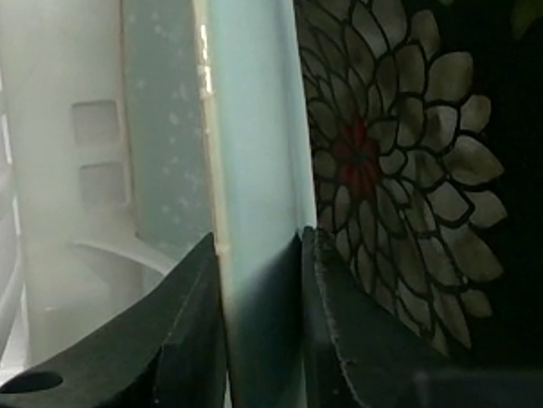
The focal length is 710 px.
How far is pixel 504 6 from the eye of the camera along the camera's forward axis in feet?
0.426

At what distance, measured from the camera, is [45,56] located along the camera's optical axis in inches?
9.21

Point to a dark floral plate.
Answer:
[502,132]

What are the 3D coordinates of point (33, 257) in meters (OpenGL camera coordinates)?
(-0.081, -0.018, -0.246)

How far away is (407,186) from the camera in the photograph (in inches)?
7.57

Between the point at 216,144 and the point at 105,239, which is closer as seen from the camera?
the point at 216,144

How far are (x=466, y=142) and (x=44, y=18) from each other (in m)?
0.146

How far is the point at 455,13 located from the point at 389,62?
0.037 m

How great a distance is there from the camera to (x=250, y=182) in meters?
0.122

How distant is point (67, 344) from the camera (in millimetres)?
252

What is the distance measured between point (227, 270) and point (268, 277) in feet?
0.045

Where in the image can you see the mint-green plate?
(202,78)

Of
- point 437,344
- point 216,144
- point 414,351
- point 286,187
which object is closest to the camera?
point 414,351

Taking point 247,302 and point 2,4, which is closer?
point 247,302

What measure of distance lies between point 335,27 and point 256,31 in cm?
7.3

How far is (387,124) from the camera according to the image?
0.641ft

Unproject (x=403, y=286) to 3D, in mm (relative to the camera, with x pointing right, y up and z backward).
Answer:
(38, -24, -206)

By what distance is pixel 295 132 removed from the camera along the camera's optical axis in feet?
0.475

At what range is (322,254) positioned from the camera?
126mm
